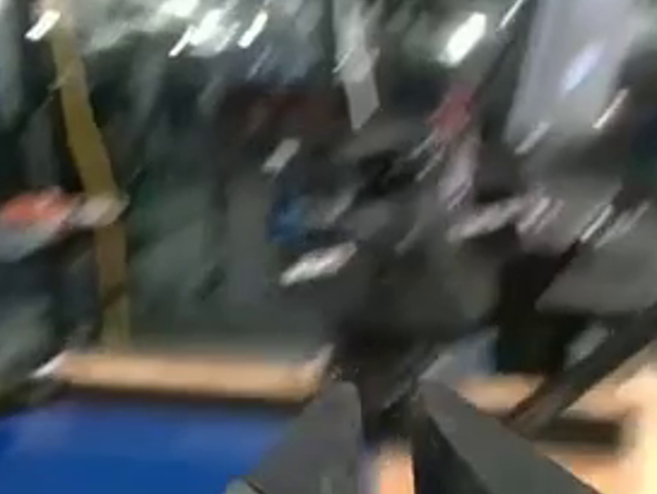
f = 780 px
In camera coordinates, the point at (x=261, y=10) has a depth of 355.1 cm.
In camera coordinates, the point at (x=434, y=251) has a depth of 56.6 cm.
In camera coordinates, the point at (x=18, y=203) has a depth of 237.7 cm.
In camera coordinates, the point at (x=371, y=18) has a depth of 312.7 cm.
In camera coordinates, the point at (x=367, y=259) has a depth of 58.0 cm.
